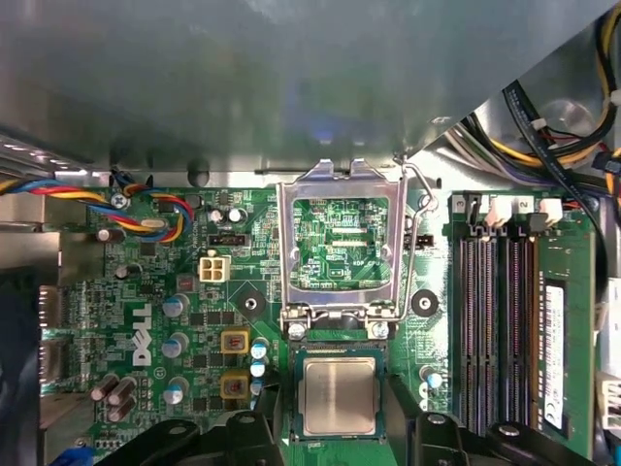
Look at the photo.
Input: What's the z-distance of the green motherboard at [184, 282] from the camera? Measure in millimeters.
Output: about 164 mm
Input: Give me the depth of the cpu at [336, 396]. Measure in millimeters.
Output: about 159 mm
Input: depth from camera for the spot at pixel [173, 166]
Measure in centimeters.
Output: about 16.3 cm
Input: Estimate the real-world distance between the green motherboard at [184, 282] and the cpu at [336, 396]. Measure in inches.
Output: about 3.2 in
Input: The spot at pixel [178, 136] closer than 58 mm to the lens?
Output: no
